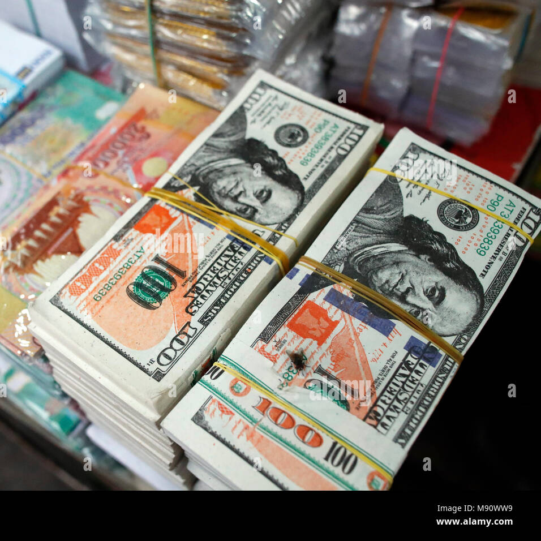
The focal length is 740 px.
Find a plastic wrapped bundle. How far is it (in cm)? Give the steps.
Location: (374, 54)
Opposite edges: (374, 7), (376, 110)
Span in pixels = √((376 − 374)² + (110 − 7)²) = 103 px
Real span ≈ 5.0 cm
Depth = focal length × real span / span in pixels = 740 × 5.0 / 103 = 35.9 cm
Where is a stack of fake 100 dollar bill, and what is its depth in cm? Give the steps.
Location: (197, 262)
Opposite edges: (82, 406), (323, 100)
Span in pixels = √((323 − 82)² + (406 − 100)²) = 390 px
Real span ≈ 15.2 cm
Depth = focal length × real span / span in pixels = 740 × 15.2 / 390 = 28.8 cm
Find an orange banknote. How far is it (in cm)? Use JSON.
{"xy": [69, 214], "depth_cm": 33.0}
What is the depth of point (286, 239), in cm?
28.7
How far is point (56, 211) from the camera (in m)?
0.332
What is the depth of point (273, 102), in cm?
31.9
